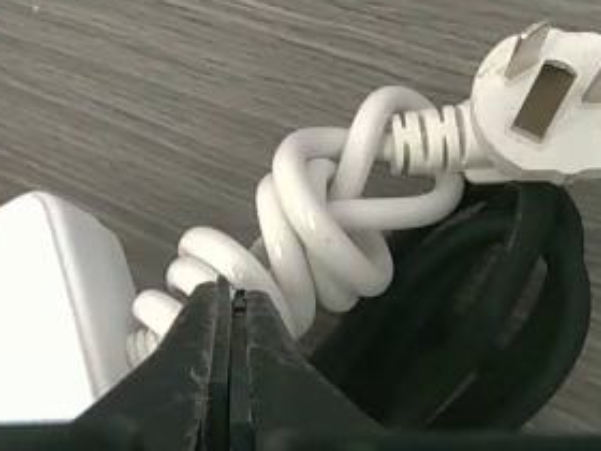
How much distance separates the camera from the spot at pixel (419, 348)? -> 7.3 in
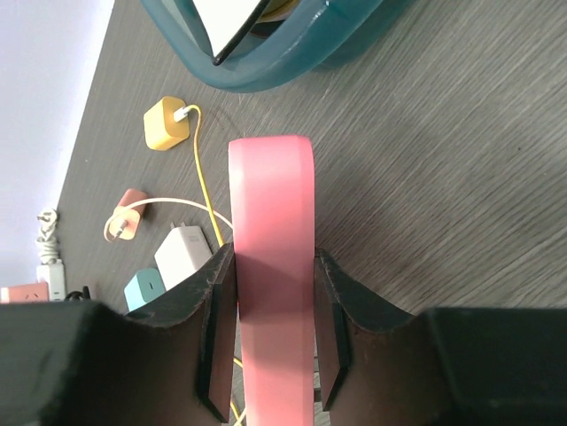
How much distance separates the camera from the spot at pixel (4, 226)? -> 27.7 in
